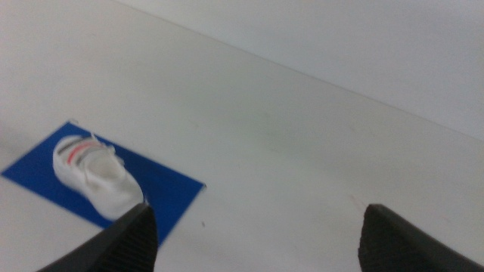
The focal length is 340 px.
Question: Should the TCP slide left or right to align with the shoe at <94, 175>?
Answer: Left

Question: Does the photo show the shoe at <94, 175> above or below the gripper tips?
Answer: Above

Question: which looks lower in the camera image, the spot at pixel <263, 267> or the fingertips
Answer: The spot at pixel <263, 267>

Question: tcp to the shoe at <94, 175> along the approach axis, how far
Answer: Approximately 0.204 m

